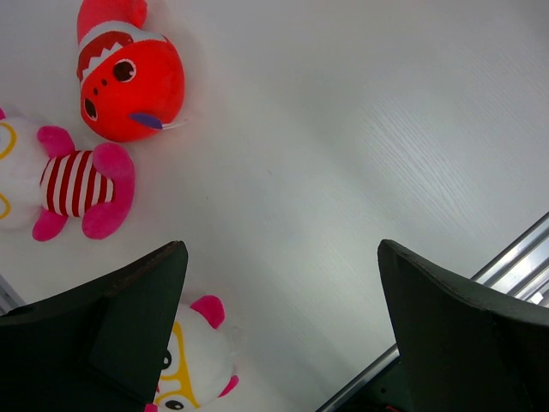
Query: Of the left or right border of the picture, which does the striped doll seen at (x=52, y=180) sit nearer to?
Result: left
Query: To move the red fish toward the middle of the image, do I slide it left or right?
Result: right
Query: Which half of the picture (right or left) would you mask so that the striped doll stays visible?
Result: right
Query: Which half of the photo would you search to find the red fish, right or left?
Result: left
